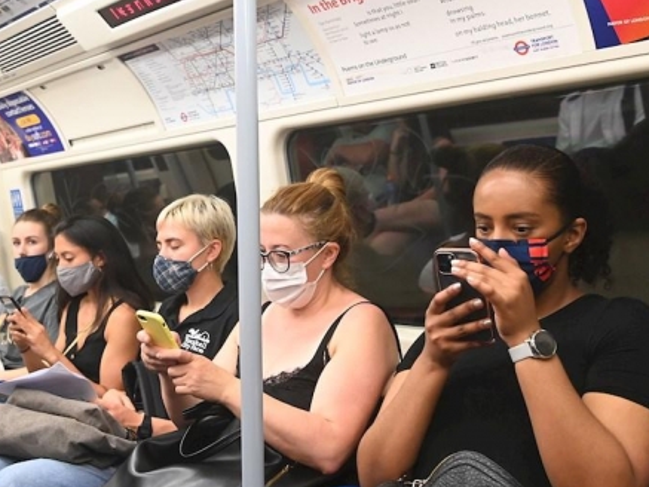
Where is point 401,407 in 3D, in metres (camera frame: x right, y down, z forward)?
(0.18, 0.38, 1.99)

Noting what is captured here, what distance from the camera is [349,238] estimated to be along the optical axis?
263 centimetres

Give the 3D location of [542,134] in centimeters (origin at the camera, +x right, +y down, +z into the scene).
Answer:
(67, -34, 270)

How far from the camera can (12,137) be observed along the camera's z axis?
5311 mm

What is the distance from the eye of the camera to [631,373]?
1.82 meters

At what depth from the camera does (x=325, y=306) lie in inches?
98.5

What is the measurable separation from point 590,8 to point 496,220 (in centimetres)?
74

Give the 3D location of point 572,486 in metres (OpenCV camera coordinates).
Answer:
(0.49, 0.48, 1.71)

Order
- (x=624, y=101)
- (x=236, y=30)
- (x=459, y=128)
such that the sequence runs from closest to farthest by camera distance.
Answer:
(x=236, y=30) → (x=624, y=101) → (x=459, y=128)

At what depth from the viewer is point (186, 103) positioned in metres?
3.90

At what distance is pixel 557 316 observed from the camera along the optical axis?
2021 mm

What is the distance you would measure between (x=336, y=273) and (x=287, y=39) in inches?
41.7

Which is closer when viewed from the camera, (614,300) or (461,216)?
(614,300)

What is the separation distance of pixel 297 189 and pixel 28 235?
7.26 feet

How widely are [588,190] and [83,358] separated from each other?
2.12 metres

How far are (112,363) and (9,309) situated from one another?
527 mm

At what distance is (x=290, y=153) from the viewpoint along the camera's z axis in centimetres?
350

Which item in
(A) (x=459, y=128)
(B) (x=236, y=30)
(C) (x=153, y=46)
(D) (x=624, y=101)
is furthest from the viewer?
(C) (x=153, y=46)

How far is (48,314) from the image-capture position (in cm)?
387

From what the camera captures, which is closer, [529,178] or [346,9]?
[529,178]

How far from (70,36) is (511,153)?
104 inches

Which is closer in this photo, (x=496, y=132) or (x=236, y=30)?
(x=236, y=30)

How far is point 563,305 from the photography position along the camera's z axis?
2.06 metres
